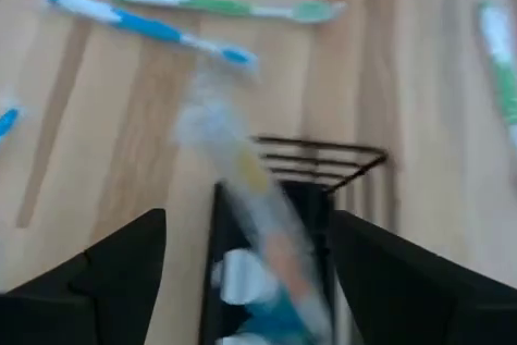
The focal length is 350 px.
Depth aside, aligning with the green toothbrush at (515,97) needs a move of two hundred thirty-one millimetres right and seven millimetres up.
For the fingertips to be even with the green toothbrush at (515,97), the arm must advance one hundred eighty-seven millimetres.
